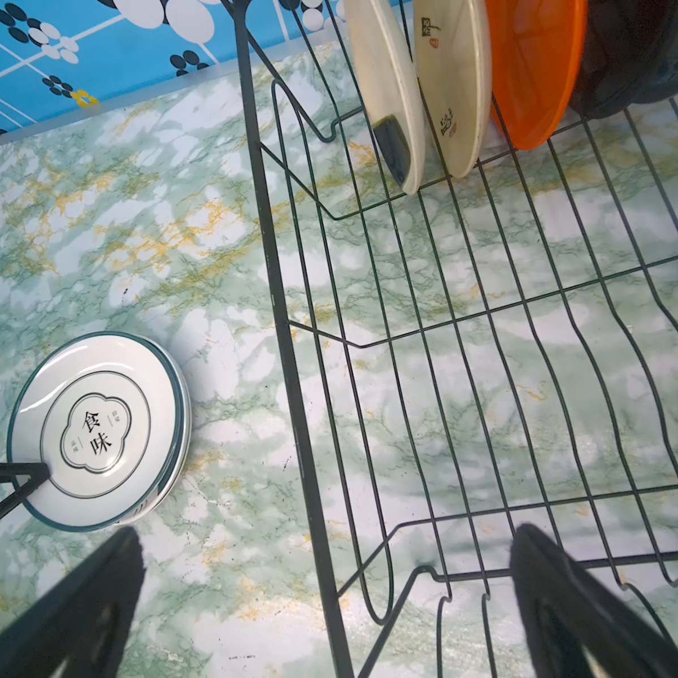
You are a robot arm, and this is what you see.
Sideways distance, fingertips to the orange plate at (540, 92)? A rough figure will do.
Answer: 0.15 m to the right or so.
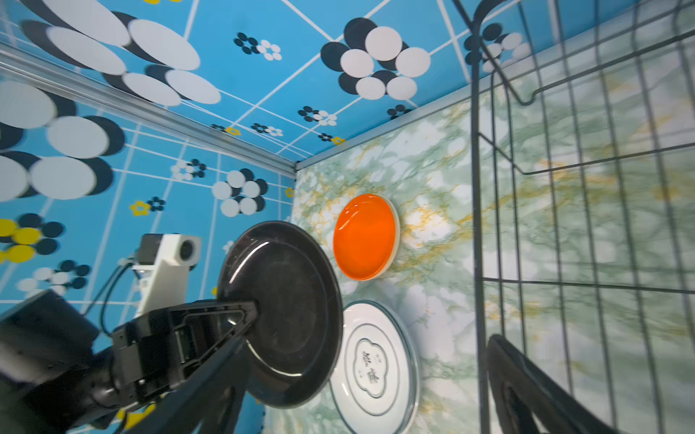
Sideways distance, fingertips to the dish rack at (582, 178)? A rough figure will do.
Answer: 0.24 m to the right or so.
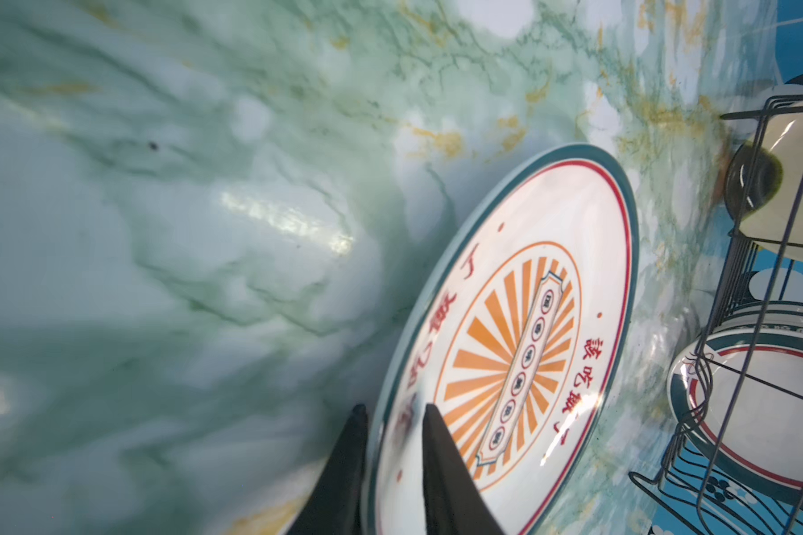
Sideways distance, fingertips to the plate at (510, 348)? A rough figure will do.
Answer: 0.05 m to the right or so.
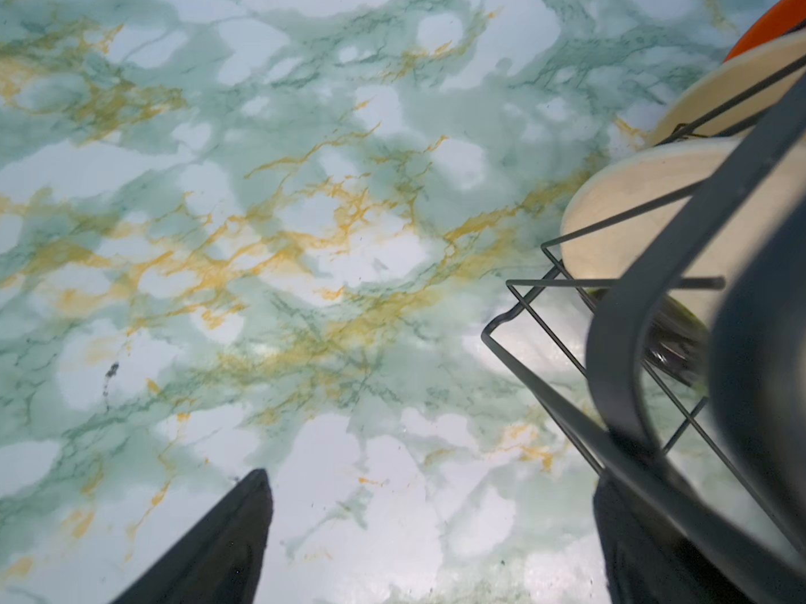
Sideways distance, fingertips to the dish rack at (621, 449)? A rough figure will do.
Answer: 0.04 m to the right or so.
